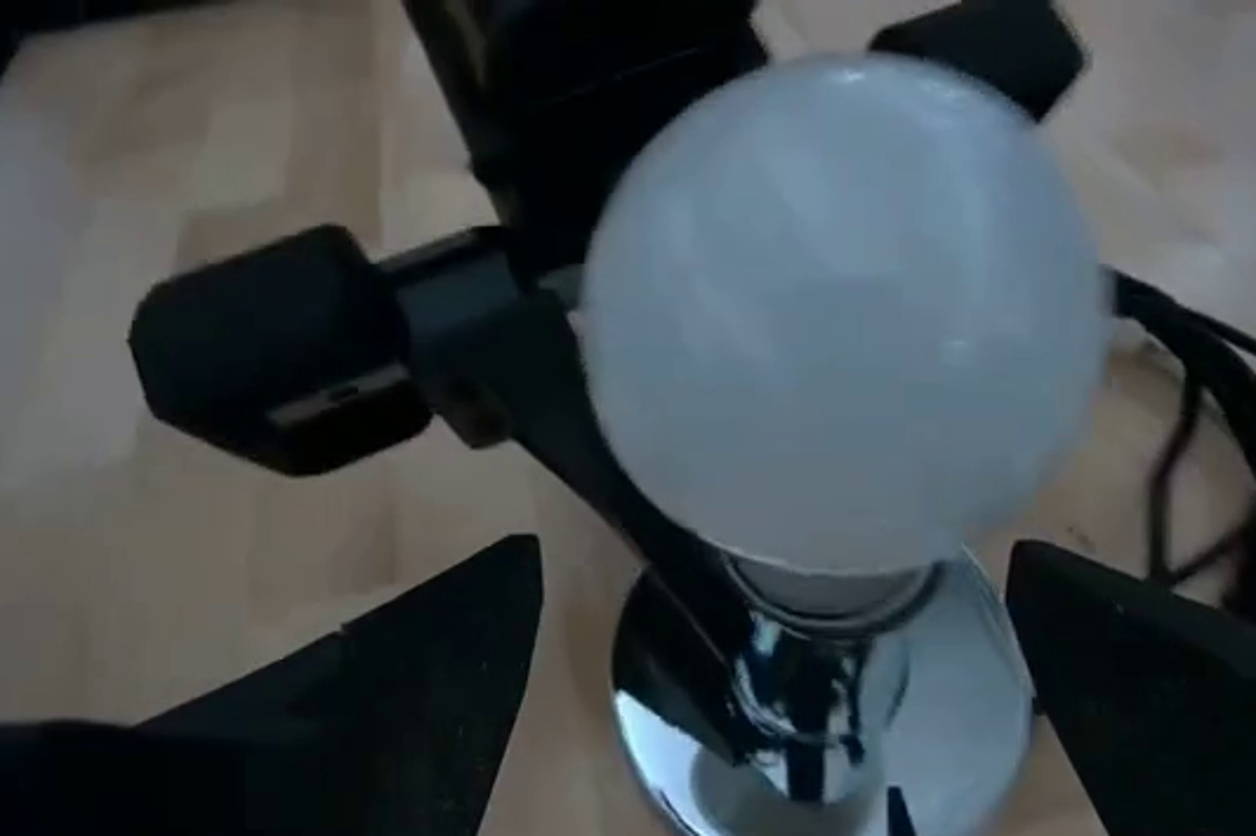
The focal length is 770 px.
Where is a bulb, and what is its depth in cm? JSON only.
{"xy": [847, 297], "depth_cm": 7.5}
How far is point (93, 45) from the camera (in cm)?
44.7
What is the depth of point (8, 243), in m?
0.33
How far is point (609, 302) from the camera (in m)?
0.08
